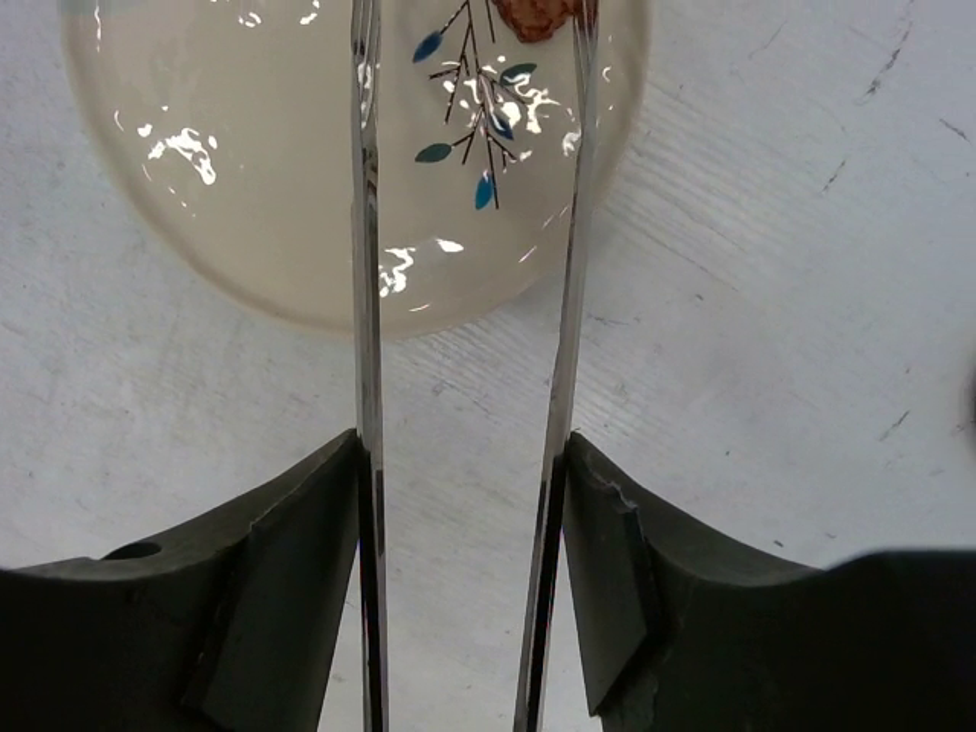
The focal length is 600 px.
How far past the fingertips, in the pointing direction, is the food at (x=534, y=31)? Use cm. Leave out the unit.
13.5
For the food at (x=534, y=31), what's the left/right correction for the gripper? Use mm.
right by 21
